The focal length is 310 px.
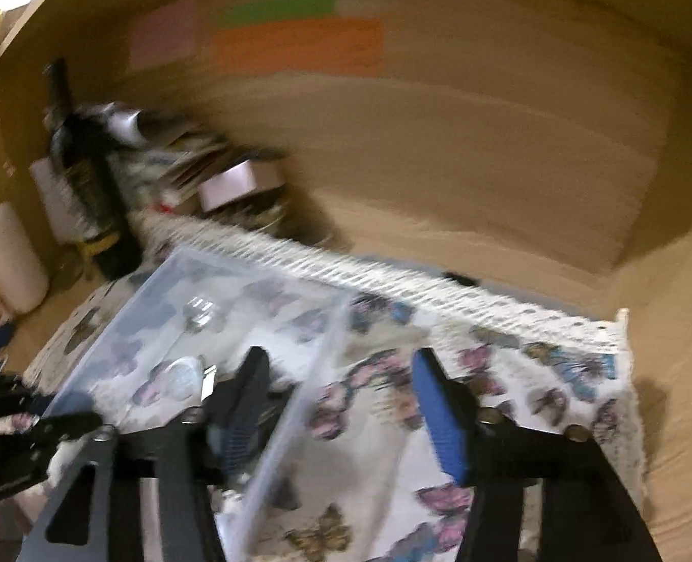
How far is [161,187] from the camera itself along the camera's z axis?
0.992 ft

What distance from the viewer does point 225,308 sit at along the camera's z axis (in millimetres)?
298

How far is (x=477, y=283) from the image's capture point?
0.317 m

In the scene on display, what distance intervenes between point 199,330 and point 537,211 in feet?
1.220

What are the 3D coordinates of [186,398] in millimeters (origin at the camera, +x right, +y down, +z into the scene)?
(-111, 83, 190)

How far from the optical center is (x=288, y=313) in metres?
0.298

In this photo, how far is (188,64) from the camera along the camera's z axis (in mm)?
298

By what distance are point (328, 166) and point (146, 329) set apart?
0.270m

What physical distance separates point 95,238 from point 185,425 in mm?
345

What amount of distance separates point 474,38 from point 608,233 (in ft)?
0.835

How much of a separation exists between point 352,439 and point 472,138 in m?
0.294

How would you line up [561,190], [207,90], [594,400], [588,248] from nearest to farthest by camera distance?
1. [594,400]
2. [561,190]
3. [588,248]
4. [207,90]

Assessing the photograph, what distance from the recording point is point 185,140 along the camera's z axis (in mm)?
325

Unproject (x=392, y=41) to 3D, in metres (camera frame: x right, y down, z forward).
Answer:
(0.045, -0.227, 0.233)

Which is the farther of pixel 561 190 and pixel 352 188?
pixel 352 188

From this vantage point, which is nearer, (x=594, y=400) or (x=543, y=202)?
(x=594, y=400)

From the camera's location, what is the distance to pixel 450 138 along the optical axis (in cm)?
28.3

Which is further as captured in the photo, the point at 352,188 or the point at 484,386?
the point at 352,188

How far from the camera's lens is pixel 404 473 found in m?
0.195

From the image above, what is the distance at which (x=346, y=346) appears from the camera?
0.276m

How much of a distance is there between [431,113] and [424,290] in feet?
0.585

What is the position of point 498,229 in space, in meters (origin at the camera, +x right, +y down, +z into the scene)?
(0.173, -0.058, 0.325)

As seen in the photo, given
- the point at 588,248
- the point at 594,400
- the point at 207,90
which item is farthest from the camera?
the point at 207,90
